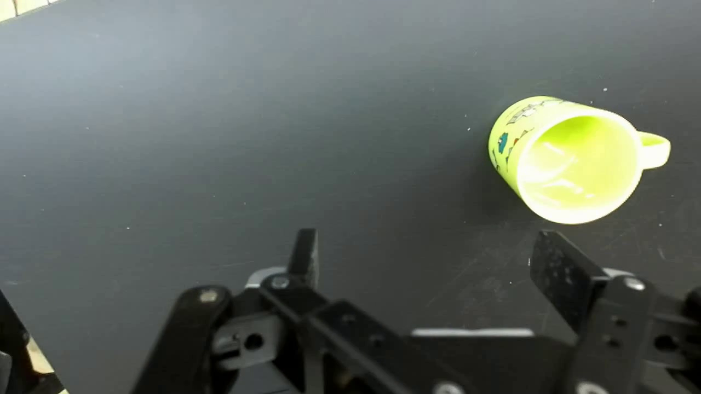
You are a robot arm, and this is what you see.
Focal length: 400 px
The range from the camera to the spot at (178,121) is 39.8 cm.
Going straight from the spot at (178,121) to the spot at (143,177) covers 7.6 cm.
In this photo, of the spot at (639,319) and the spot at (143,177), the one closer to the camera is the spot at (639,319).
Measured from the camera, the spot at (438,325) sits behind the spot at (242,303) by 34.5 cm.
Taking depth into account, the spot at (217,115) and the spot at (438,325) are 32.9 cm apart.
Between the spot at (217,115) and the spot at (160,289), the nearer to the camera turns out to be the spot at (217,115).
